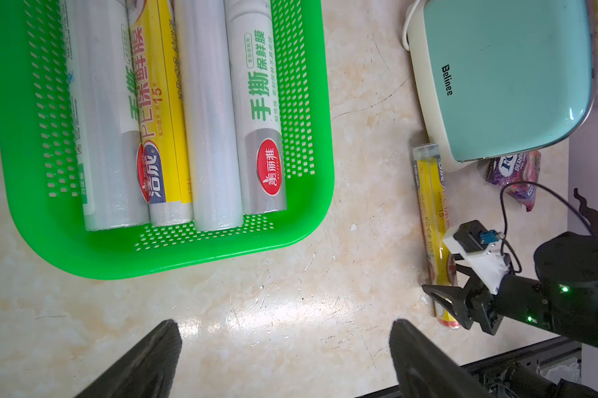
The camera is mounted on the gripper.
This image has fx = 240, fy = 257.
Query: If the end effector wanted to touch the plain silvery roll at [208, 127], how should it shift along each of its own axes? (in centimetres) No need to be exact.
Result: Shift 7 cm to the left, 5 cm up and 16 cm forward.
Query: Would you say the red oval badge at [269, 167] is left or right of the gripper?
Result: Left.
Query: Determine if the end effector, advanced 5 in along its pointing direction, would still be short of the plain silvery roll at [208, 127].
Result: yes
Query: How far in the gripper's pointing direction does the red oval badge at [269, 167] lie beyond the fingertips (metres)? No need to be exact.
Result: Approx. 0.16 m.
